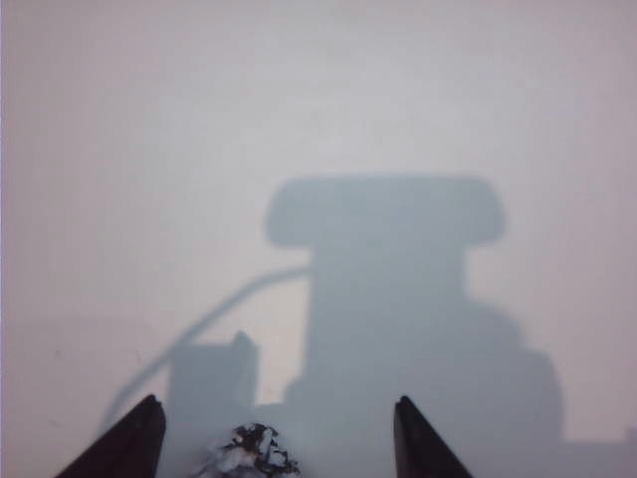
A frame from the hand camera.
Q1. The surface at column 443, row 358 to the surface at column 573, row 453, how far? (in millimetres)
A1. About 53 millimetres

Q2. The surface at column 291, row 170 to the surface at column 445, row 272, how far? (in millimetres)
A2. About 68 millimetres

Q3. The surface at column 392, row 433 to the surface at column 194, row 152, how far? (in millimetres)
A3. About 125 millimetres

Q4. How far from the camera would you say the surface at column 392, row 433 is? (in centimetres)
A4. About 15.7 centimetres

